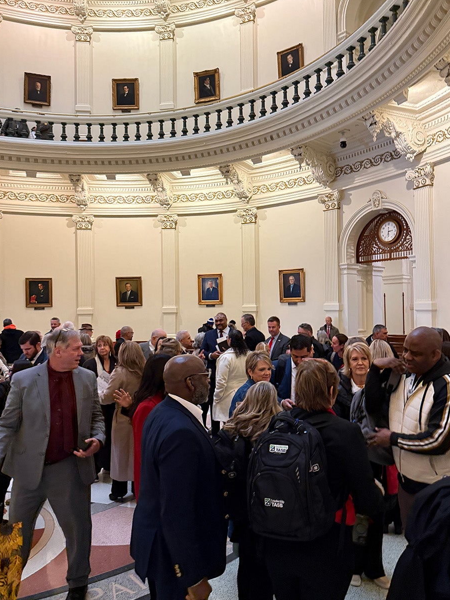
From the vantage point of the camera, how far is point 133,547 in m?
2.63

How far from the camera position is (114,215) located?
15.1 m

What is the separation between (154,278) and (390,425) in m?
12.4

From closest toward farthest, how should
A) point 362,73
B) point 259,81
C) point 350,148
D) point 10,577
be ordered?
point 10,577
point 362,73
point 350,148
point 259,81

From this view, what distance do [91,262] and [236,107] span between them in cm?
609

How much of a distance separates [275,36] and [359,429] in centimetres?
1361

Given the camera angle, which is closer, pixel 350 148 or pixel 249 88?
pixel 350 148

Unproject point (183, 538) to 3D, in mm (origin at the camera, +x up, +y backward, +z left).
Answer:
(-1099, -2382, 193)

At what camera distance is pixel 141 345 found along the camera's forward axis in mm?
8052

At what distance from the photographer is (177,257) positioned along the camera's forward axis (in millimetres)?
15109

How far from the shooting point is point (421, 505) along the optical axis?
2.33 meters

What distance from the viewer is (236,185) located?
13625 mm

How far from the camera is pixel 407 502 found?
10.7ft

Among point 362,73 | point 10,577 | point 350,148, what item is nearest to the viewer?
point 10,577

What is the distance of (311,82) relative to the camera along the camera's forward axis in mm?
12690

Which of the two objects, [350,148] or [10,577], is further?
[350,148]

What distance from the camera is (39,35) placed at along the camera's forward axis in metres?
15.3

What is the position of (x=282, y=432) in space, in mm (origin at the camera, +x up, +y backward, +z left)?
(-644, -2499, -278)

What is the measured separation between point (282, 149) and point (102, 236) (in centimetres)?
623

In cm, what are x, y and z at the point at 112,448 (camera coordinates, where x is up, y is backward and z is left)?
(-154, -535, 116)

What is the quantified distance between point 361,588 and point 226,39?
1470cm

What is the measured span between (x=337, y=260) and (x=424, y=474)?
953 cm

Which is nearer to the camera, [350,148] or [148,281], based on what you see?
[350,148]
